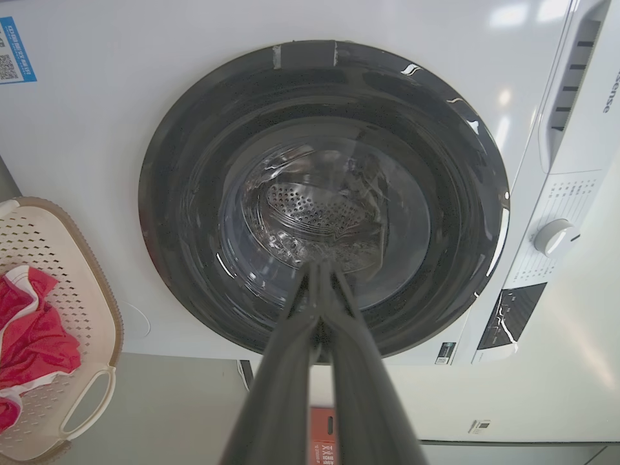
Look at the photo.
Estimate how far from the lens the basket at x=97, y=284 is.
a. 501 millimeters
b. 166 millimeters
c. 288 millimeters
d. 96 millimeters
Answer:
a.
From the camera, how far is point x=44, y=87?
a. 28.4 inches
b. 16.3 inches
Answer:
b.
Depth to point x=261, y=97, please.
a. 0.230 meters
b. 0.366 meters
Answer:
b.
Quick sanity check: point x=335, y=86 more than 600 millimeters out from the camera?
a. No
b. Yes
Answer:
a.
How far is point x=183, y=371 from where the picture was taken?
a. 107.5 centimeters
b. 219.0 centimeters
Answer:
a.
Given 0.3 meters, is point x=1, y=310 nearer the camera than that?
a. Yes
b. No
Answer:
b.
